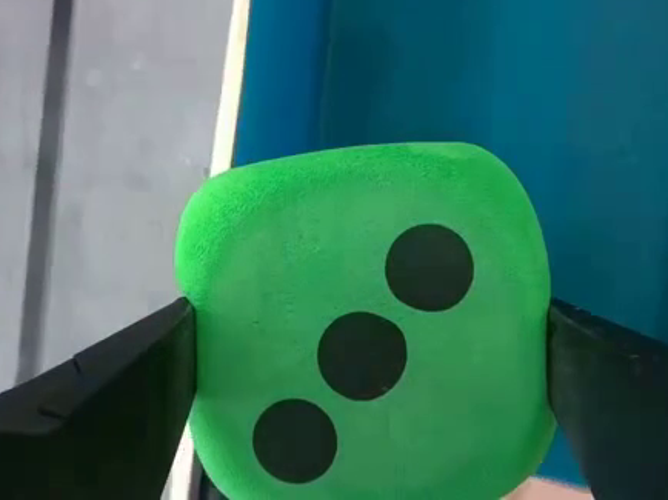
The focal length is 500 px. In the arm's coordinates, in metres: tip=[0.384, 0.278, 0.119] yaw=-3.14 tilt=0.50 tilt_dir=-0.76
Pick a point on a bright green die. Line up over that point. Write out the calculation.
Bright green die: at (364, 342)
Going straight down, the gripper lands at: (370, 314)
Offset right in the picture ≈ 0.002 m
Offset up in the picture ≈ -0.003 m
Picture right, in the arm's axes = (cos(yaw), sin(yaw)) = (cos(-3.14), sin(-3.14)) = (-1.000, -0.002)
Picture up, in the arm's axes = (-sin(yaw), cos(yaw)) = (0.002, -1.000)
Move = offset right × picture right + offset up × picture up = 0.002 × (-1.000, -0.002) + (-0.003) × (0.002, -1.000) = (-0.002, 0.003) m
New position = tip + move = (0.384, 0.278) + (-0.002, 0.003) = (0.382, 0.281) m
Distance to move = √((-0.002)² + 0.003²) = 0.004 m
Lined up before the move (within 0.02 m)? 0.004 < 0.02, so yes
